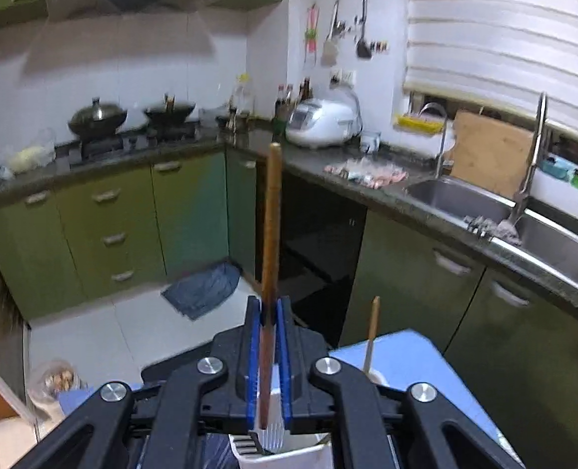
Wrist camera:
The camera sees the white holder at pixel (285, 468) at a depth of 8.4 inches.
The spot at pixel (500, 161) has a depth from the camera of 37.9 inches.
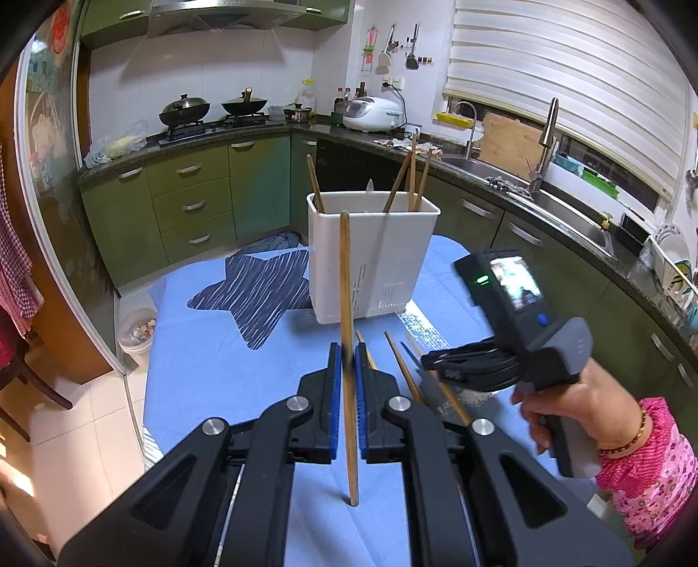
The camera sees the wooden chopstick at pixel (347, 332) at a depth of 5.2 inches.
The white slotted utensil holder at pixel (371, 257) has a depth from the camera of 11.6 inches.
